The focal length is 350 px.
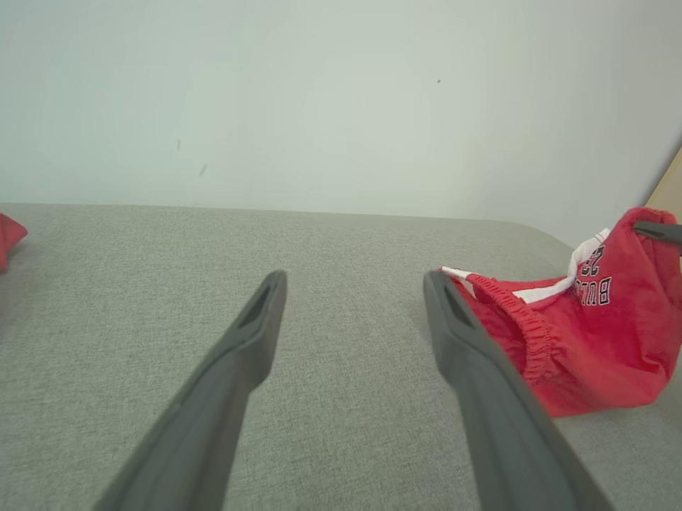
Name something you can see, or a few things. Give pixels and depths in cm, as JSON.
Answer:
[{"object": "number", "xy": [596, 259], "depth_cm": 28.6}]

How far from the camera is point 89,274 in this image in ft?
0.868

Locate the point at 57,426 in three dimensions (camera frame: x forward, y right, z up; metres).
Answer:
(0.168, -0.143, -0.086)

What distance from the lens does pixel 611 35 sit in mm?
668

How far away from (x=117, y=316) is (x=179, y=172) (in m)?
0.344

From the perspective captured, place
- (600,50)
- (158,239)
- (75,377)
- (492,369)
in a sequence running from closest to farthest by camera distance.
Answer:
(492,369), (75,377), (158,239), (600,50)

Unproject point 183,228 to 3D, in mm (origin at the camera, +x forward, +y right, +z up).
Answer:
(356, -159, 27)

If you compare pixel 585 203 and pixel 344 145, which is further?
pixel 585 203

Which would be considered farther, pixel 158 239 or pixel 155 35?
pixel 155 35

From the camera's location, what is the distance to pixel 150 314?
0.790 feet

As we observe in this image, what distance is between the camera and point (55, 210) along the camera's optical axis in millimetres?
341

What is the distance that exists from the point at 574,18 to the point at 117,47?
764 millimetres

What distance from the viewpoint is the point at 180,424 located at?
60 mm

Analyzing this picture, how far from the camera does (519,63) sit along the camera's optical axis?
0.638 meters

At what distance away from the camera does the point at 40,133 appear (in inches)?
17.34

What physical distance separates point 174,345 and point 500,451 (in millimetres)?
214

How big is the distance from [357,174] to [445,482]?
523 millimetres

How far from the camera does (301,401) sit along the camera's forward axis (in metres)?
0.209
